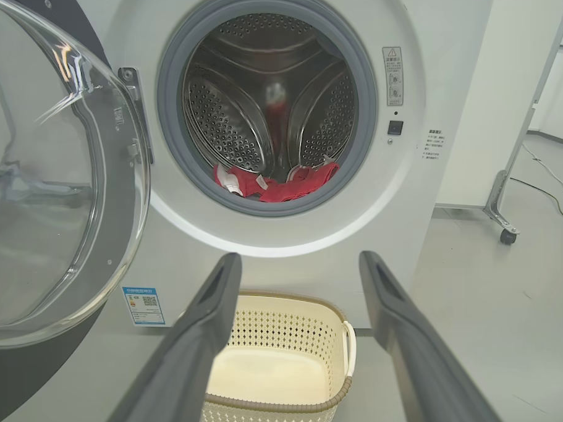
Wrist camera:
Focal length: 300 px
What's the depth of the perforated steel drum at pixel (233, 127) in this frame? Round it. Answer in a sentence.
Measured from the camera, the perforated steel drum at pixel (233, 127) is 0.84 m away.
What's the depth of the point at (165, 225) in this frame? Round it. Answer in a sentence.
Measured from the camera, the point at (165, 225) is 0.53 m away.
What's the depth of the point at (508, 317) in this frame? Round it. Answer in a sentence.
Measured from the camera, the point at (508, 317) is 0.77 m away.
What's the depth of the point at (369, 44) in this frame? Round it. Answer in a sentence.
Measured from the camera, the point at (369, 44) is 0.42 m away.
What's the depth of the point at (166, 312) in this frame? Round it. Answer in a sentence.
Measured from the camera, the point at (166, 312) is 0.64 m away.
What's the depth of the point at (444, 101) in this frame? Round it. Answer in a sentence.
Measured from the camera, the point at (444, 101) is 0.43 m away.
